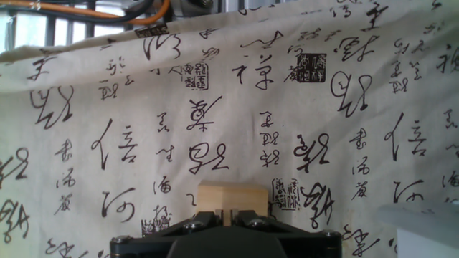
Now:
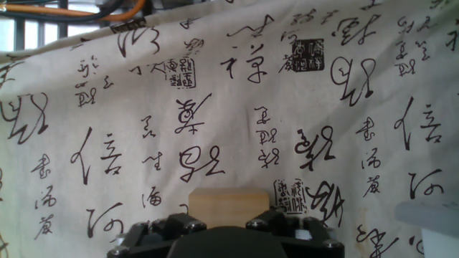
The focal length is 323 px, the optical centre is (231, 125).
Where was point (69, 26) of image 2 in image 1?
[96, 26]
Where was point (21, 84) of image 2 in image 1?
[55, 77]
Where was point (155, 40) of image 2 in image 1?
[176, 47]
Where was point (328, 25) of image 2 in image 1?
[331, 42]
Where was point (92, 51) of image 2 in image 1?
[120, 52]
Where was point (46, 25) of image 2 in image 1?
[75, 24]
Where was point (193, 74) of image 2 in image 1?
[207, 77]
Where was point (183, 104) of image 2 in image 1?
[195, 104]
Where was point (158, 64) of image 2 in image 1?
[175, 67]
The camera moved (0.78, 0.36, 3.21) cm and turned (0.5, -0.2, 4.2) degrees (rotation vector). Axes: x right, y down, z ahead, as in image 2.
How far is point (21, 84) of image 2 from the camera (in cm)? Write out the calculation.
Same point in image 1: (55, 77)
Lens distortion: small
With the camera's turn undone = (55, 77) rotated by (-0.5, 0.2, -4.2) degrees = (54, 93)
Parallax in x = 54 − 21 = 33 px
Pixels from centre = 54 − 231 = -177 px
Depth = (focal length × move right − pixels from centre × move ahead) / parallax = (323 × 0.78 − (-177) × 3.21) / 33 = (251.94 − (-568.17)) / 33 = 820.11 / 33 = 24.9 cm
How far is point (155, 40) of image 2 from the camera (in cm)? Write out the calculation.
Same point in image 1: (176, 47)
Lens distortion: small
With the camera's turn undone = (176, 47) rotated by (-0.5, 0.2, -4.2) degrees = (172, 54)
Parallax in x = 172 − 155 = 17 px
Pixels from centre = 172 − 231 = -59 px
Depth = (focal length × move right − pixels from centre × move ahead) / parallax = (323 × 0.78 − (-59) × 3.21) / 17 = (251.94 − (-189.39)) / 17 = 441.33 / 17 = 26.0 cm
